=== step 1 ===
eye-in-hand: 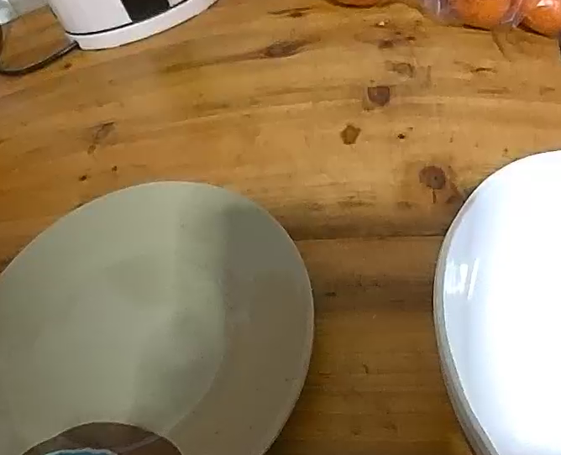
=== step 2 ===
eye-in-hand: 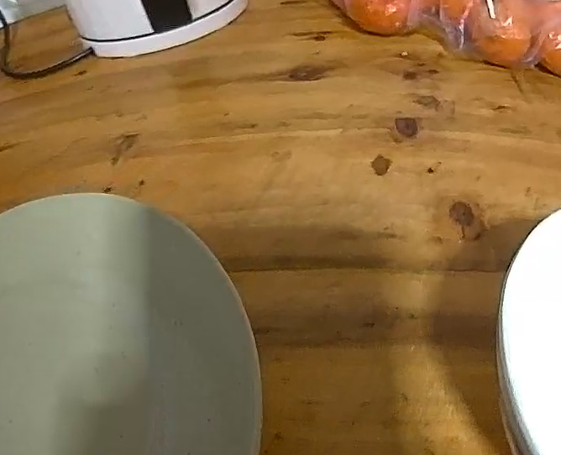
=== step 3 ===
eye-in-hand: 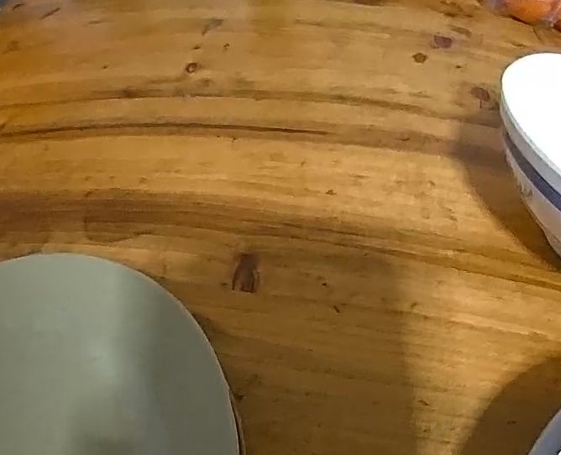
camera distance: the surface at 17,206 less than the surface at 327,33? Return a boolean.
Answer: True
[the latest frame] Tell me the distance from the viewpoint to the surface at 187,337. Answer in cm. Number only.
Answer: 13.8
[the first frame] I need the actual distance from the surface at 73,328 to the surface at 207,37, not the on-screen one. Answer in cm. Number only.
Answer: 23.2
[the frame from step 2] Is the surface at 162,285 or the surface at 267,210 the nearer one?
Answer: surface at 162,285
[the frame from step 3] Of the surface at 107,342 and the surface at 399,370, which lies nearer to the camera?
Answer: surface at 107,342
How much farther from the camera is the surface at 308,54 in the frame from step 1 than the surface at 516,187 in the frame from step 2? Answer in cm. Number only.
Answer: 6.4
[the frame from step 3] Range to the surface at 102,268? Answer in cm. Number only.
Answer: 15.8
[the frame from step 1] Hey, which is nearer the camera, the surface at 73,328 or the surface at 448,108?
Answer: surface at 73,328
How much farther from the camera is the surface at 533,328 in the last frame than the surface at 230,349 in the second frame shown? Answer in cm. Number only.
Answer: 5.9
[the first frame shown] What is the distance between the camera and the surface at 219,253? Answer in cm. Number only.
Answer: 19.6
